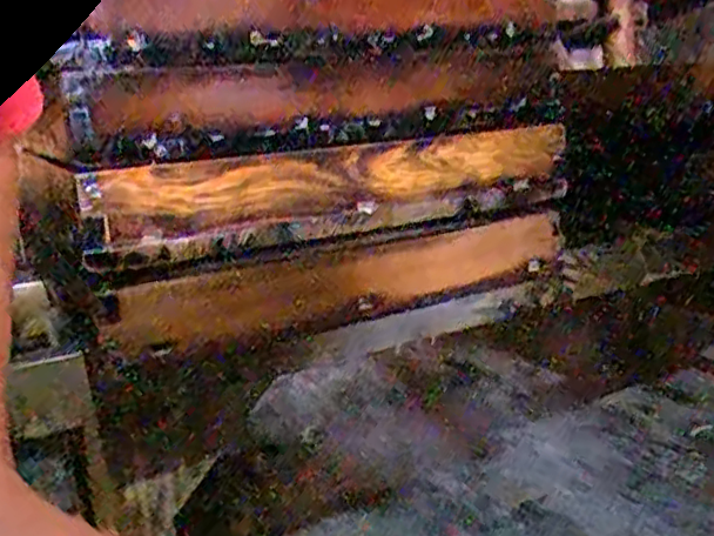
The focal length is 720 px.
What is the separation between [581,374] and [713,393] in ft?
0.536

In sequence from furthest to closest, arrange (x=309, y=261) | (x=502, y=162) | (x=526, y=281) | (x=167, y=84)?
1. (x=526, y=281)
2. (x=502, y=162)
3. (x=309, y=261)
4. (x=167, y=84)

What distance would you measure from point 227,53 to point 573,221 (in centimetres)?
46.9

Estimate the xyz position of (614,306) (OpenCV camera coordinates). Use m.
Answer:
(0.336, 0.050, 0.940)

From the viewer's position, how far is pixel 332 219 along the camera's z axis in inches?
28.83

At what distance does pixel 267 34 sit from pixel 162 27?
9.9cm

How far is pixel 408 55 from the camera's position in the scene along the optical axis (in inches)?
28.50

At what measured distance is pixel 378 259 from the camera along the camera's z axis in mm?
766

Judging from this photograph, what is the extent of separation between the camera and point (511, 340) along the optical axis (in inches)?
40.03

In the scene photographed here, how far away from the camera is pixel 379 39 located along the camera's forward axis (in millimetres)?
708

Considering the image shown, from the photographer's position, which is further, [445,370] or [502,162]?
[445,370]

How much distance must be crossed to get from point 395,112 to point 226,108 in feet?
0.564

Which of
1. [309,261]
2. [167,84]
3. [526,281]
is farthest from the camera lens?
[526,281]

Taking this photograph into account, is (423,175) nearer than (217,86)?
No

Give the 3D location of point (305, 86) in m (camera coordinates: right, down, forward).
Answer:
(-0.049, -0.175, 0.695)

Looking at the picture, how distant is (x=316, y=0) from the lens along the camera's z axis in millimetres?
669

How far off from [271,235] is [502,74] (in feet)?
1.081

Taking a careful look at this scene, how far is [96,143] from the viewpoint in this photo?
2.012 feet

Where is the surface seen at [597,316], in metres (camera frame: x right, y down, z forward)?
(0.321, 0.065, 0.962)

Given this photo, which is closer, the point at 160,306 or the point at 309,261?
the point at 160,306

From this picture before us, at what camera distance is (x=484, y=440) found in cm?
102.3

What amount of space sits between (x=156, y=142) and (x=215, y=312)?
0.543 ft

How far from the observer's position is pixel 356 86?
0.714 meters
